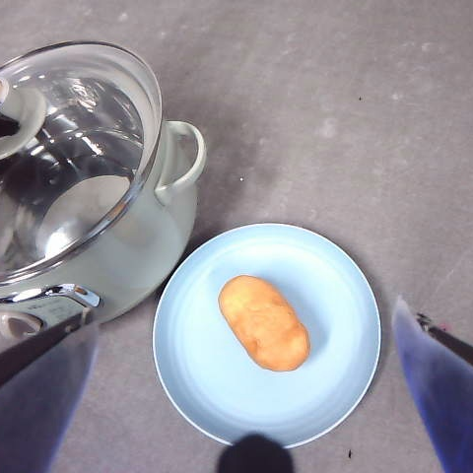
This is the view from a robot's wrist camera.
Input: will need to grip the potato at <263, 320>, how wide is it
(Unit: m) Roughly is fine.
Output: Around 0.05m, I'd say.
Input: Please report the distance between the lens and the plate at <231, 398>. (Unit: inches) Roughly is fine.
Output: Its depth is about 15in.
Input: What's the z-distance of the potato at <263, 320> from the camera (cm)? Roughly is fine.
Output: 36cm or so.
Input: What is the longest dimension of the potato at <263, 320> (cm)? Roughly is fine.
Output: It comes to about 9cm.
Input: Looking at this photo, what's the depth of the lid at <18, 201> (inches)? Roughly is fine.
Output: Roughly 19in.
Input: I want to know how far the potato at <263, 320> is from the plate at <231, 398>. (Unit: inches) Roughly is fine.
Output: About 3in apart.
